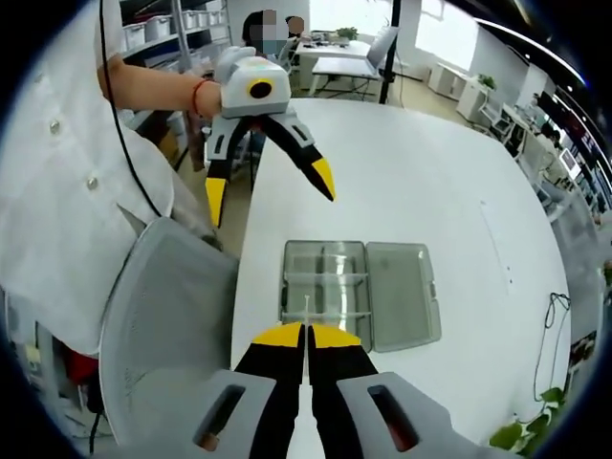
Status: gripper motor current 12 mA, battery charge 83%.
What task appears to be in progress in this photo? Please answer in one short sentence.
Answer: Grippers appear to be in use for working with an open compartment box.
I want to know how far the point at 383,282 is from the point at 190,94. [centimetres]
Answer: 39.3 cm.
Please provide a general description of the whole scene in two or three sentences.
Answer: The photo shows a bright office with a large white table in the foreground. A person in light clothing stands at the left with a gripper device at one hand, and another gripper reaches in from the bottom. Desks, chairs, shelving and plants are visible around the room.
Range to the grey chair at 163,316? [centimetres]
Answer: 19.9 cm.
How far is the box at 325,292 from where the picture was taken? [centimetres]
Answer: 29.5 cm.
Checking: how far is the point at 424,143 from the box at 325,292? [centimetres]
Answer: 53.7 cm.
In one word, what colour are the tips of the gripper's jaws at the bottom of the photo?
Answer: Yellow
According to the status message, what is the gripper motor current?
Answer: 12 mA
